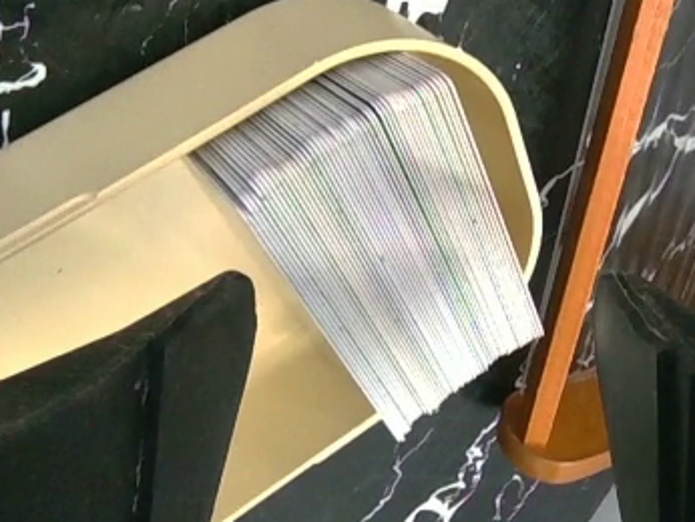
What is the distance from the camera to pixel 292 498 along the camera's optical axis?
290 millimetres

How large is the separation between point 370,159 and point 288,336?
9.4 cm

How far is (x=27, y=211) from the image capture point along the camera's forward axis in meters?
0.15

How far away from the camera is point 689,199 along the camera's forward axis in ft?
0.97

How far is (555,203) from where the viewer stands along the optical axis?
0.26 m

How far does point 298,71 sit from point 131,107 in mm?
36

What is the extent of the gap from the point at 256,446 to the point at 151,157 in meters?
0.10

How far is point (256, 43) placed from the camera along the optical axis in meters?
0.16

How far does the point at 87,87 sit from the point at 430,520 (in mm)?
237

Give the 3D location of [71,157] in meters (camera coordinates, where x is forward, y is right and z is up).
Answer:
(0.155, -0.051, 0.020)

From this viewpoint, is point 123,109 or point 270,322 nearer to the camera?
point 123,109

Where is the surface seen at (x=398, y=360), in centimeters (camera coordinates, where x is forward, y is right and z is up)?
(18.0, 1.2, -2.2)

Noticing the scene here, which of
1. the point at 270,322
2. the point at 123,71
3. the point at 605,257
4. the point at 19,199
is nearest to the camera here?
the point at 19,199

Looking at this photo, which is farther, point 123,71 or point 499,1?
point 499,1

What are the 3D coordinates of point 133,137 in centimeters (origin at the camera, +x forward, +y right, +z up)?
(15.2, -3.9, 2.3)

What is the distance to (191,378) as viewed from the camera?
11.7cm

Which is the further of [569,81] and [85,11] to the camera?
[569,81]

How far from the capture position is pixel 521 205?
18.5cm

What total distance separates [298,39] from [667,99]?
0.519ft

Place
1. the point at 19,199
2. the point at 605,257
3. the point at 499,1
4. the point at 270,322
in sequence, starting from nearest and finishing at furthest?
the point at 19,199, the point at 499,1, the point at 270,322, the point at 605,257

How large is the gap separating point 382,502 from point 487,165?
178 mm

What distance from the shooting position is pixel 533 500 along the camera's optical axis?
14.64 inches

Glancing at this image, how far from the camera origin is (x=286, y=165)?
5.60 inches
